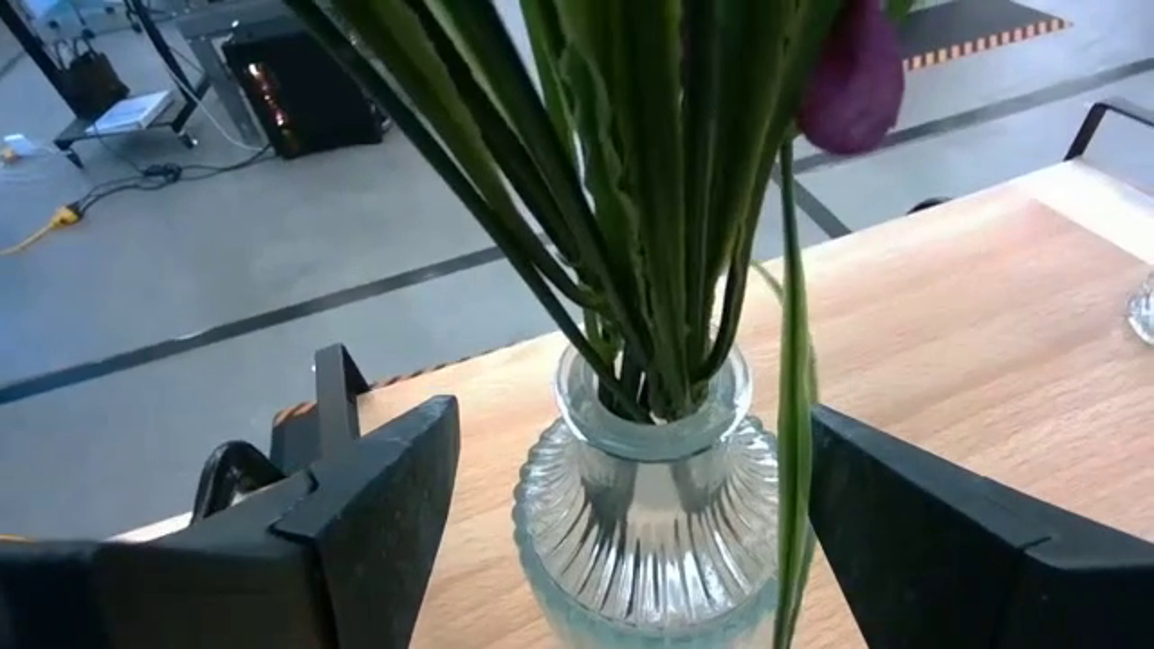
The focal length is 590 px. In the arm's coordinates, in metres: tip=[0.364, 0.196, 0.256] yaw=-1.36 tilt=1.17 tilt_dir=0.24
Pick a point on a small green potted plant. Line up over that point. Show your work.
Small green potted plant: at (610, 146)
Going straight down, the gripper lands at: (634, 430)
Error right in the image: about -0.003 m
Error up in the image: about -0.012 m (measured parallel to the ground, though from here the point appears above the landing spot)
Image right, in the arm's axes = (cos(yaw), sin(yaw)) = (cos(-1.36), sin(-1.36)) = (0.209, -0.978)
Image up, in the arm's axes = (-sin(yaw), cos(yaw)) = (0.978, 0.209)
Move = error right * image right + error up * image up = -0.003 * (0.209, -0.978) + (-0.012) * (0.978, 0.209) = (-0.012, 0.000) m
New position = tip + move = (0.364, 0.196) + (-0.012, 0.000) = (0.352, 0.196) m
Length of the move = sqrt((-0.012)^2 + 0.000^2) = 0.012 m
Lined up before moving (within 0.02 m)? 0.012 < 0.02, so yes
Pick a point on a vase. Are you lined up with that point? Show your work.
Vase: at (642, 498)
Going straight down, the gripper lands at: (634, 430)
Error right in the image: about 0.001 m
Error up in the image: about -0.011 m
Image right, in the arm's axes = (cos(yaw), sin(yaw)) = (cos(-1.36), sin(-1.36)) = (0.209, -0.978)
Image up, in the arm's axes = (-sin(yaw), cos(yaw)) = (0.978, 0.209)
Move = error right * image right + error up * image up = 0.001 * (0.209, -0.978) + (-0.011) * (0.978, 0.209) = (-0.011, -0.003) m
New position = tip + move = (0.364, 0.196) + (-0.011, -0.003) = (0.353, 0.193) m
Length of the move = sqrt((-0.011)^2 + (-0.003)^2) = 0.011 m
Lined up (within 0.02 m)? 0.011 < 0.02, so yes
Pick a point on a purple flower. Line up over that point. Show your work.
Purple flower: at (851, 101)
Going straight down, the gripper lands at: (634, 430)
Error right in the image: about 0.020 m
Error up in the image: about -0.013 m (measured parallel to the ground, though from here the point appears above the landing spot)
Image right, in the arm's axes = (cos(yaw), sin(yaw)) = (cos(-1.36), sin(-1.36)) = (0.209, -0.978)
Image up, in the arm's axes = (-sin(yaw), cos(yaw)) = (0.978, 0.209)
Move = error right * image right + error up * image up = 0.020 * (0.209, -0.978) + (-0.013) * (0.978, 0.209) = (-0.009, -0.022) m
New position = tip + move = (0.364, 0.196) + (-0.009, -0.022) = (0.355, 0.174) m
Length of the move = sqrt((-0.009)^2 + (-0.022)^2) = 0.024 m
Lined up before moving (within 0.02 m)? 0.024 >= 0.02, so no
